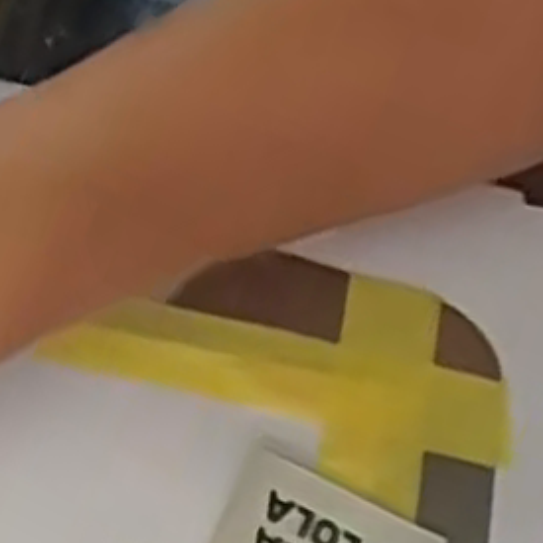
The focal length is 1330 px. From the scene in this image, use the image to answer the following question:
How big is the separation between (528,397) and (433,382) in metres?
0.024

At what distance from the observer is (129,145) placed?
283mm

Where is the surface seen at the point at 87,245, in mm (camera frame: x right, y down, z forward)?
(-39, -5, 279)

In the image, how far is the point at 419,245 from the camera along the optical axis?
0.368 meters

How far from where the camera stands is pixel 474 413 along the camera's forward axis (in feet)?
1.104

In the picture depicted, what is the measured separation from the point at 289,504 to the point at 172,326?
0.189 feet

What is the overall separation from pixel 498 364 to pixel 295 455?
2.38 inches

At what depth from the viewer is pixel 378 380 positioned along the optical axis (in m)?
0.339

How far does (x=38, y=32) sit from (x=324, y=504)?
0.176 m

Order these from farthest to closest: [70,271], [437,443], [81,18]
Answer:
[81,18], [437,443], [70,271]

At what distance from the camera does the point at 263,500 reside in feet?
1.032

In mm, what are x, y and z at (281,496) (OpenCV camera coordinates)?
(2, 53, 315)

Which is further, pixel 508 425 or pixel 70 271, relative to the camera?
pixel 508 425

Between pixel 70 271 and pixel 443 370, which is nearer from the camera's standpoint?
pixel 70 271

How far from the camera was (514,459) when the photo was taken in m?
0.330

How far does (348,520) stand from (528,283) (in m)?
0.090

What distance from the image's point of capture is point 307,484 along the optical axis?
31.8cm

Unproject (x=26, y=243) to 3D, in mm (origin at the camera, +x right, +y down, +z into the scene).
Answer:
(-50, -6, 269)

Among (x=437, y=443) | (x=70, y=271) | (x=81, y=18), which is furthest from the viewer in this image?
(x=81, y=18)

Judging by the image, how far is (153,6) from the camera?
423 mm

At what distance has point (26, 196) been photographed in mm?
274

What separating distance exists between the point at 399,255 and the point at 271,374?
2.08 inches

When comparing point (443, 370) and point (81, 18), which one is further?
point (81, 18)
